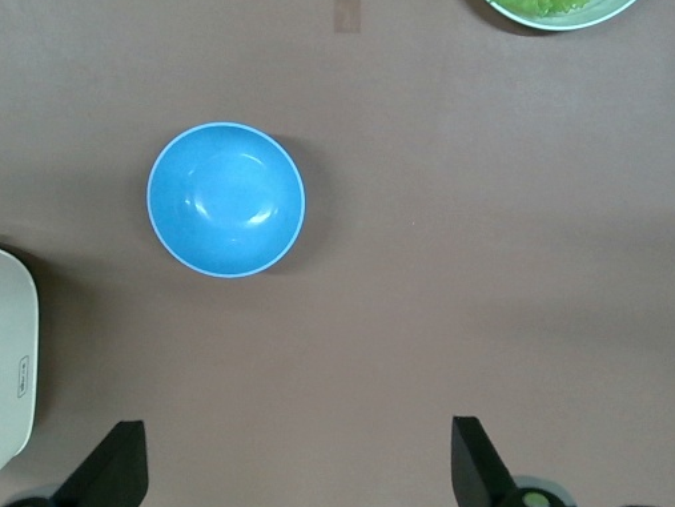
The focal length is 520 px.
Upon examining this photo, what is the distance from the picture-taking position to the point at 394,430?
1.847 ft

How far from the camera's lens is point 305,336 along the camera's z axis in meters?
0.53

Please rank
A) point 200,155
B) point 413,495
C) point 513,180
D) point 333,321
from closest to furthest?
point 200,155 → point 513,180 → point 333,321 → point 413,495

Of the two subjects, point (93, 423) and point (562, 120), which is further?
point (93, 423)

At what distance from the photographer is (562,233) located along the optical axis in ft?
1.68

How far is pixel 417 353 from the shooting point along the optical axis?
541 millimetres

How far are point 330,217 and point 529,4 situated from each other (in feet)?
0.84

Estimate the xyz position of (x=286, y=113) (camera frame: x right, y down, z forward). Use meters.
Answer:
(-0.047, -0.131, 0.477)

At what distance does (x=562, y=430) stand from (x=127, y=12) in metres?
0.61

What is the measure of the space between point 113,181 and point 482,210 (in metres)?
0.36

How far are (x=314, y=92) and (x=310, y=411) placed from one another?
328 millimetres

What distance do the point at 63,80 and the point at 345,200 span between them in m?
0.28

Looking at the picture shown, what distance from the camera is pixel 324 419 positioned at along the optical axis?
55.8 centimetres

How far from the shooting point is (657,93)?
18.86 inches

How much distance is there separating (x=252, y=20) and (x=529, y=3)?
24.1cm

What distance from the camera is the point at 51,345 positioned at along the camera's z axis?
0.53 meters

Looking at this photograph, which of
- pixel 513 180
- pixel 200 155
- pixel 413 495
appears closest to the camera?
pixel 200 155

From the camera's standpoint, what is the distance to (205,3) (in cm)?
45.1

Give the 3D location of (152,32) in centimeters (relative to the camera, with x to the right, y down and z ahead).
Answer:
(-16.8, -20.0, 45.6)

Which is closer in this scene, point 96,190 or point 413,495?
point 96,190

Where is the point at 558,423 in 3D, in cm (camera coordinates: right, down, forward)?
(24.0, 18.5, 56.6)

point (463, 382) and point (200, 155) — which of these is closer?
point (200, 155)

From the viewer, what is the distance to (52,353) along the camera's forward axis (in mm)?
534
